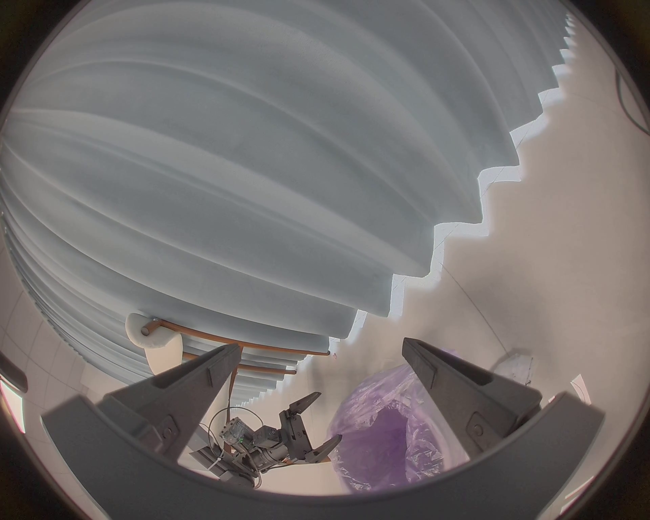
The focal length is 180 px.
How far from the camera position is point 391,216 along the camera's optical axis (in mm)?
364

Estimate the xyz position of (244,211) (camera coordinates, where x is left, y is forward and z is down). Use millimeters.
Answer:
(170, 348, -103)

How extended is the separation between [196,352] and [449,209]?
110.2 centimetres

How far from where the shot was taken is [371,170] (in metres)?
0.34

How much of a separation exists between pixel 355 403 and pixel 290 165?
397 mm

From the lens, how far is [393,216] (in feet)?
1.20

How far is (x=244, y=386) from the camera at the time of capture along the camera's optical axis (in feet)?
3.22

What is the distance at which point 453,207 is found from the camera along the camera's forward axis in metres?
0.35

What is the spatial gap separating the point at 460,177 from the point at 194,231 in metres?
0.54

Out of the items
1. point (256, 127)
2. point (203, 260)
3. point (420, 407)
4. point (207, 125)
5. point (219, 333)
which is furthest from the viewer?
point (219, 333)

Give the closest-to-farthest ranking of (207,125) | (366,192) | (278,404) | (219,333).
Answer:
1. (207,125)
2. (366,192)
3. (219,333)
4. (278,404)

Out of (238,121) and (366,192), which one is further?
(366,192)

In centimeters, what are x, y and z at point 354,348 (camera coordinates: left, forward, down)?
(-11.5, 61.2, 33.4)

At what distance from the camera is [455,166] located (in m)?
0.27

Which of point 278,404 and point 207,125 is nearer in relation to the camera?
point 207,125

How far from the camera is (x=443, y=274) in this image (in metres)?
0.43

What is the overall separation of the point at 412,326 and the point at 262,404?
4.497ft

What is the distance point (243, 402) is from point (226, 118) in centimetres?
220.0

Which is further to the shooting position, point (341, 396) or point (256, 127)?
point (341, 396)

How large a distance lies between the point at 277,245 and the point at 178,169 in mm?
255

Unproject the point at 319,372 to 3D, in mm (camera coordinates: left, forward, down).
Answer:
(24, 730, 522)

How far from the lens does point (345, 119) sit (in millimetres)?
238

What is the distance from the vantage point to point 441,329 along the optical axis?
14.95 inches
